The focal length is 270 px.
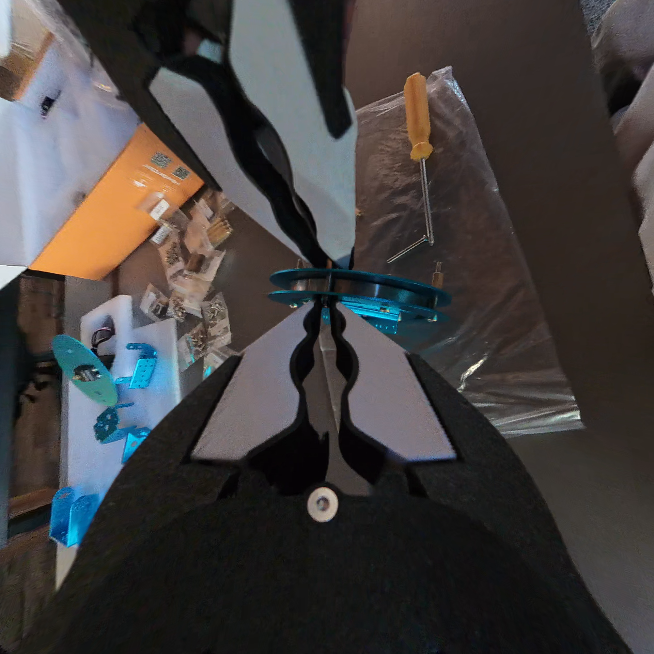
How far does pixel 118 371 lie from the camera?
37.2 centimetres

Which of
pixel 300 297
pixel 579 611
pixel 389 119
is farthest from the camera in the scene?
pixel 389 119

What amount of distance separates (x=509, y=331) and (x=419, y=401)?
6.43 inches

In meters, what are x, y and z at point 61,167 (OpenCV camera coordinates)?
(-0.391, -0.235, 0.404)

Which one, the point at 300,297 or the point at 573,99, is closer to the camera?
the point at 300,297

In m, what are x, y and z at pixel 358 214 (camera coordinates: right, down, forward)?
(0.029, -0.105, 0.256)

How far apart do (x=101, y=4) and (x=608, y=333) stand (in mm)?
286

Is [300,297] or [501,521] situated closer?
[501,521]

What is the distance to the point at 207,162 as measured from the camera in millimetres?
115

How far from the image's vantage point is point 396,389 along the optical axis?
8.2 cm

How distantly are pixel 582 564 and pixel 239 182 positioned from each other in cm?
29.7

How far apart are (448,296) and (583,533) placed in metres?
0.178

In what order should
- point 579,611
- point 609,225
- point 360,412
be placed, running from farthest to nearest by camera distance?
point 609,225 → point 360,412 → point 579,611

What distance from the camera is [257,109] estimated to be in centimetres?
9.3

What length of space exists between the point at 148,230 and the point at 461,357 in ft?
1.413

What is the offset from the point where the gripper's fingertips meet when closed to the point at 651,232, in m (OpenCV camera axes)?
(0.191, -0.041, 0.009)

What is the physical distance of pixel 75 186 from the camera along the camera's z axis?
0.378 m

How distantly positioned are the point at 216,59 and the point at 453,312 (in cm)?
20.2

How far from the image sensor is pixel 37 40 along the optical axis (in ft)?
5.724

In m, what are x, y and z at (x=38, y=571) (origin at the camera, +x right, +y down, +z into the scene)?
(-2.167, 1.834, 2.062)

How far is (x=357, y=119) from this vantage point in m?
0.266

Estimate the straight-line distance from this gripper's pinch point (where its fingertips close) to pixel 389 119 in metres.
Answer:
0.209

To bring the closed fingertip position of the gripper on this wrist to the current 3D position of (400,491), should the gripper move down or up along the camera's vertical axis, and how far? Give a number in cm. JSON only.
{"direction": "down", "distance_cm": 4.8}

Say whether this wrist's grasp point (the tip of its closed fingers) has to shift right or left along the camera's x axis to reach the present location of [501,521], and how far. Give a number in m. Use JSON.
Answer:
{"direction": "right", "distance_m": 0.034}

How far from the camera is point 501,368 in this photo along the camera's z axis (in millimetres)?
201

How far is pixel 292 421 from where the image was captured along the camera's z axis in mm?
72

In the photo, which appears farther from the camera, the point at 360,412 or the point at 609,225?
the point at 609,225
